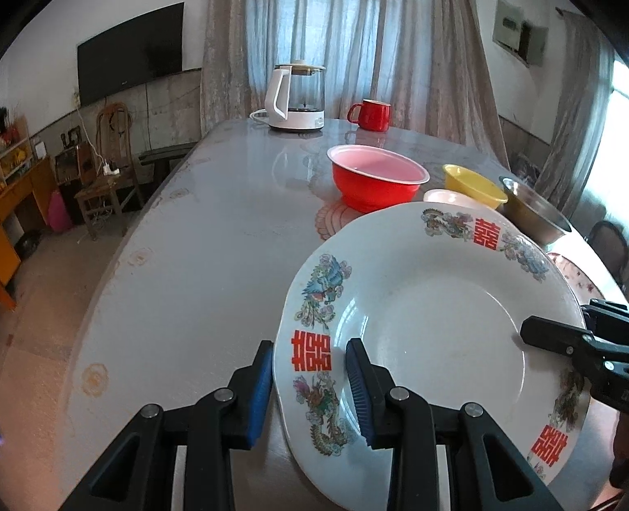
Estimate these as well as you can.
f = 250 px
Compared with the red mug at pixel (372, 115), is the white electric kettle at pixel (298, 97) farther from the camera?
No
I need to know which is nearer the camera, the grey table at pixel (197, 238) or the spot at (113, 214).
The grey table at pixel (197, 238).
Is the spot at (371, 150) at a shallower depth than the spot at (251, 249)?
No
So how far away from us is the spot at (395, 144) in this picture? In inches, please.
It's about 21.8 inches away.
